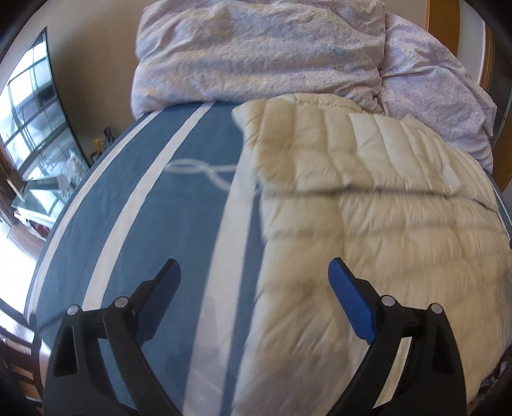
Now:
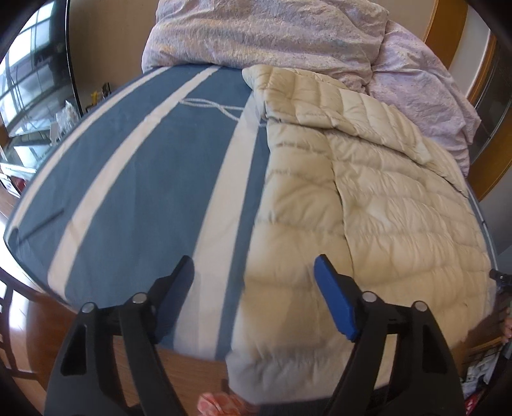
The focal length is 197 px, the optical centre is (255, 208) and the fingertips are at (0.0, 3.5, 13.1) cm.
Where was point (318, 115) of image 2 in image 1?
[324, 174]
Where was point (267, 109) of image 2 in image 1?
[259, 179]
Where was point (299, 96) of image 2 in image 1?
[300, 140]
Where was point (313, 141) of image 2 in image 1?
[319, 221]
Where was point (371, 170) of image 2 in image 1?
[392, 240]
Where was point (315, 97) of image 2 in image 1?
[321, 137]
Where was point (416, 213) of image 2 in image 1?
[443, 281]
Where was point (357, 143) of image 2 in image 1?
[376, 201]
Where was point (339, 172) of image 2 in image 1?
[352, 258]
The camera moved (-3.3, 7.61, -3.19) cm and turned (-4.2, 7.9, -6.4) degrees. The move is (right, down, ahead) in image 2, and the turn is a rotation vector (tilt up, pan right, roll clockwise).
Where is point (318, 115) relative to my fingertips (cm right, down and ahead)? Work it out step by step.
In image 1: (324, 174)
Lens distortion: too large to triangulate
Estimated depth ≈ 22.1 cm
Right of the camera ≈ 8.0 cm
Down from the camera ≈ -11.8 cm
Offset = (right, down, depth) − fingertips = (8.0, -11.8, 22.1) − (0.0, 3.5, 13.1) = (8.0, -15.3, 9.0) cm
Between the fingers? no
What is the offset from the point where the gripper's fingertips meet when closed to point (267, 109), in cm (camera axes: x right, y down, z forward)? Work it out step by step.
In image 1: (259, 179)
Lens distortion: too large to triangulate
Estimated depth ≈ 21.7 cm
Right of the camera ≈ 1.5 cm
Down from the camera ≈ -11.9 cm
Offset = (right, down, depth) − fingertips = (1.5, -11.9, 21.7) − (0.0, 3.5, 13.1) = (1.5, -15.4, 8.6) cm
Between the fingers? no
